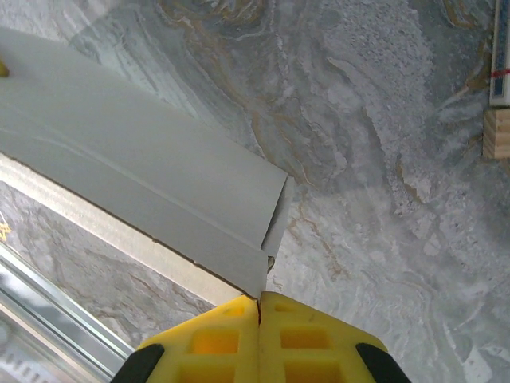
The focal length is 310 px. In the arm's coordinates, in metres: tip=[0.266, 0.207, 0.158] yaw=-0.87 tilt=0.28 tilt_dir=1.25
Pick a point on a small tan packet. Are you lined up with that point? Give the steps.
Small tan packet: pixel (496, 132)
Where the gripper would land: (287, 201)
Offset right in the picture ≈ 0.128 m
Offset up in the picture ≈ 0.048 m
Picture right, in the arm's axes = (cos(yaw), sin(yaw)) = (cos(-0.87), sin(-0.87)) = (0.645, -0.764)
Picture up, in the arm's axes = (-sin(yaw), cos(yaw)) = (0.764, 0.645)
Move = offset right × picture right + offset up × picture up = 0.128 × (0.645, -0.764) + 0.048 × (0.764, 0.645) = (0.119, -0.067) m
Target = tip + move = (0.266, 0.207) + (0.119, -0.067) = (0.385, 0.140) m
Distance to move = √(0.119² + (-0.067)²) = 0.137 m
Lined up (within 0.02 m)? 0.137 ≥ 0.02, so no
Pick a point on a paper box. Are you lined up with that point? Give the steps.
Paper box: pixel (143, 159)
Where the gripper would land: (287, 201)
Offset right in the picture ≈ -0.053 m
Offset up in the picture ≈ 0.041 m
Picture right, in the arm's axes = (cos(yaw), sin(yaw)) = (cos(-0.87), sin(-0.87)) = (0.645, -0.764)
Picture up, in the arm's axes = (-sin(yaw), cos(yaw)) = (0.764, 0.645)
Move = offset right × picture right + offset up × picture up = -0.053 × (0.645, -0.764) + 0.041 × (0.764, 0.645) = (-0.003, 0.067) m
Target = tip + move = (0.266, 0.207) + (-0.003, 0.067) = (0.263, 0.274) m
Distance to move = √((-0.003)² + 0.067²) = 0.067 m
Lined up (within 0.02 m)? 0.067 ≥ 0.02, so no
